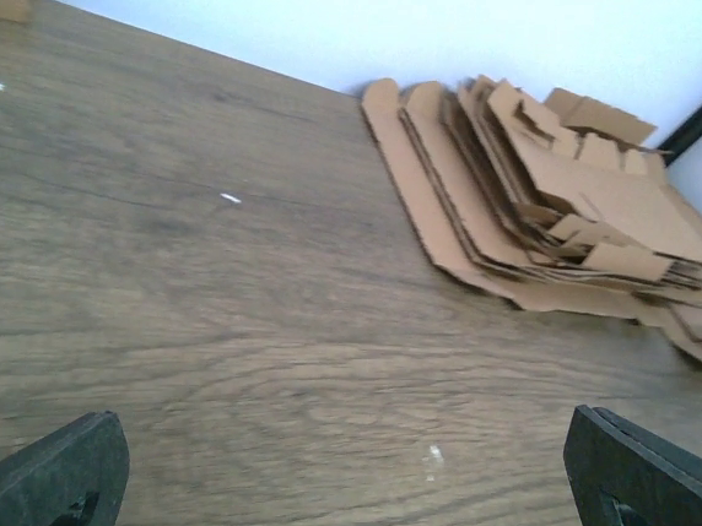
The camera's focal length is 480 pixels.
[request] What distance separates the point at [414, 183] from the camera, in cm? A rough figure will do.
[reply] 51 cm
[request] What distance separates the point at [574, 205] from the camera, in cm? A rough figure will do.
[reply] 48 cm
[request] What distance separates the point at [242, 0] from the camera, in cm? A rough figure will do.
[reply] 51 cm
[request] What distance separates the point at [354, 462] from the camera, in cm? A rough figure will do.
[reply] 27 cm
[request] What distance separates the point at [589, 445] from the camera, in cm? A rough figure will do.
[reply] 9 cm
